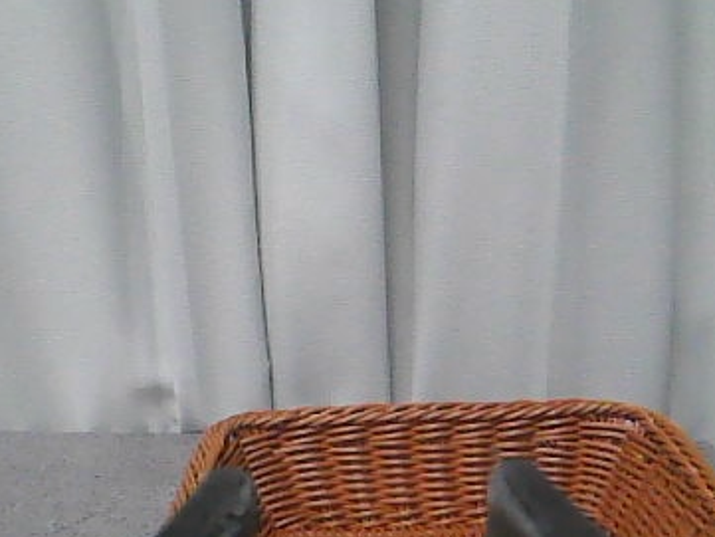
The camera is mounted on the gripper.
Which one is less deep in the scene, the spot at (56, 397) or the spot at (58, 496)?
spot at (58, 496)

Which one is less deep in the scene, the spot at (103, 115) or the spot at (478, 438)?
spot at (478, 438)

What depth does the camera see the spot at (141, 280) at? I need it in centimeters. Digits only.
64.7

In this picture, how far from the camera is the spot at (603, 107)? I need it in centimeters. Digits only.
58.7

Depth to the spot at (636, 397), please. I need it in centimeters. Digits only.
63.7

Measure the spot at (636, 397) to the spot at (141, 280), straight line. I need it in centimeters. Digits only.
33.5

